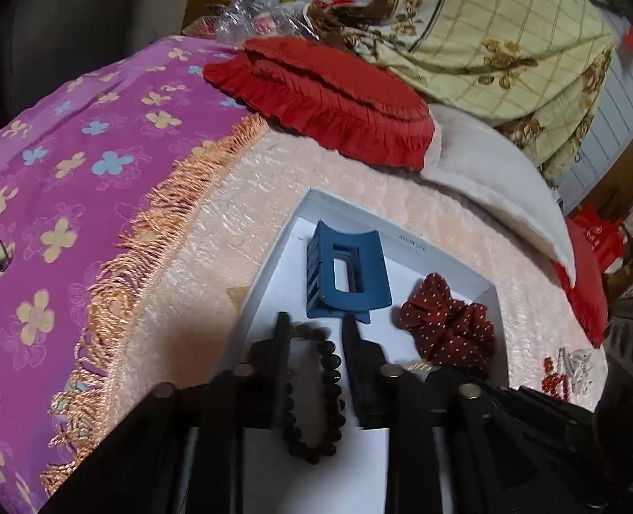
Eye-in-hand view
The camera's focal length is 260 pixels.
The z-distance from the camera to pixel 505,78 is 54.3 centimetres.
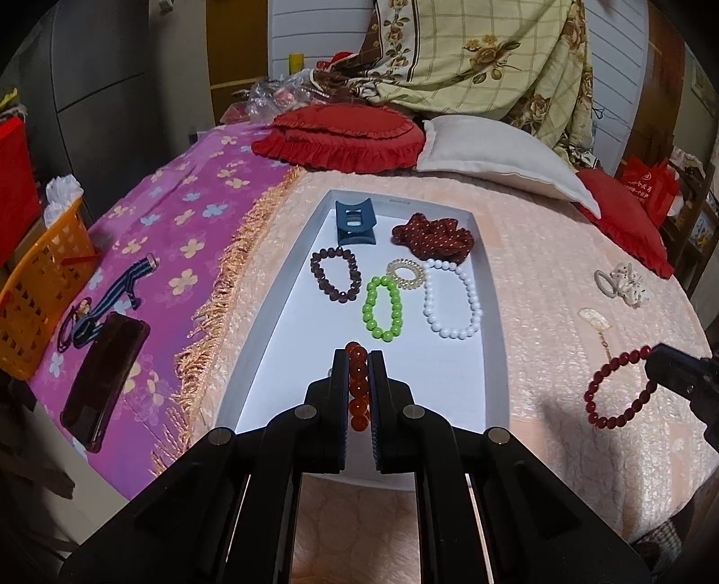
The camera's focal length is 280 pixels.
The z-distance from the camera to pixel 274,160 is 52.6 centimetres.
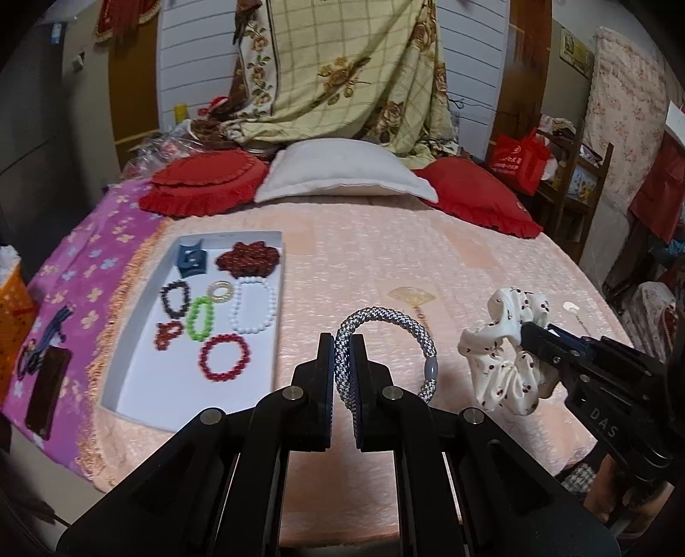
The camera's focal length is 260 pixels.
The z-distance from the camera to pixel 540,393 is 12.8 centimetres.
